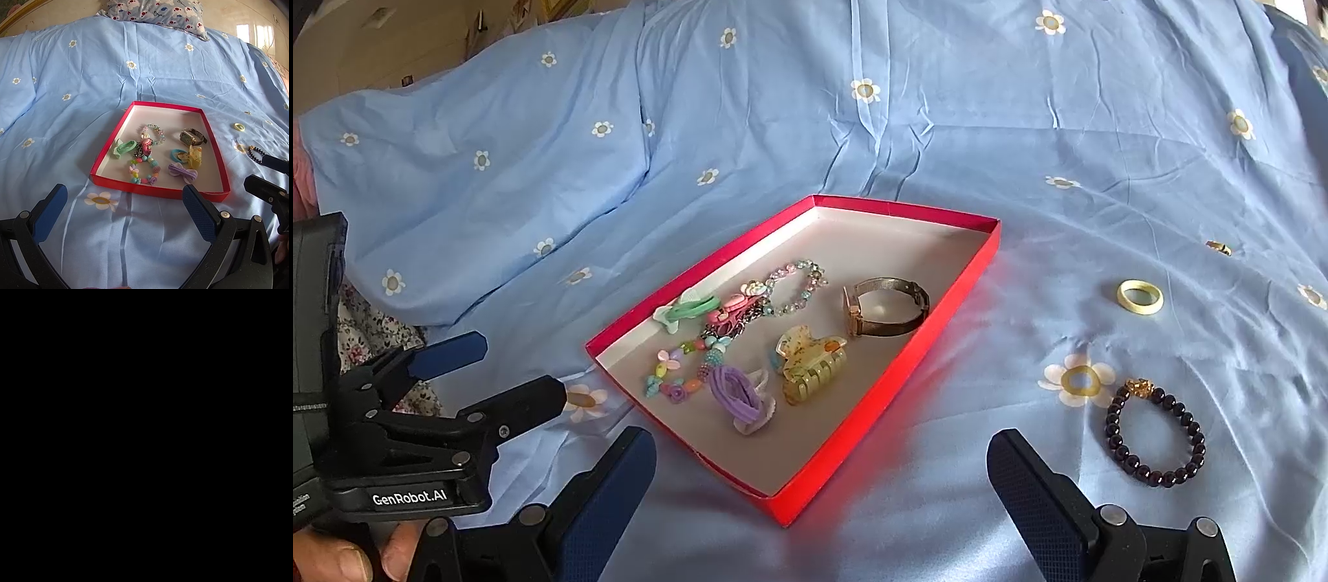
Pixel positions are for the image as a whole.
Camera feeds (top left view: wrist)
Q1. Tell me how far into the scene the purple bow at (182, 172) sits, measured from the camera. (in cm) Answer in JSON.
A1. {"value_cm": 21.8}

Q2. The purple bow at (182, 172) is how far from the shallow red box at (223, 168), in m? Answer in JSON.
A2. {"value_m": 0.075}

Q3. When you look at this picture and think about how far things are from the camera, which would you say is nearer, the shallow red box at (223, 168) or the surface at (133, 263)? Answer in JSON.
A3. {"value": "surface at (133, 263)"}

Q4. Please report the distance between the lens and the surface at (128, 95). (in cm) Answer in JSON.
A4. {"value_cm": 53.4}

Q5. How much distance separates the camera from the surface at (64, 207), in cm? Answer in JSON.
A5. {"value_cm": 15.4}

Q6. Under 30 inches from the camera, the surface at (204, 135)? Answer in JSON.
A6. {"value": true}

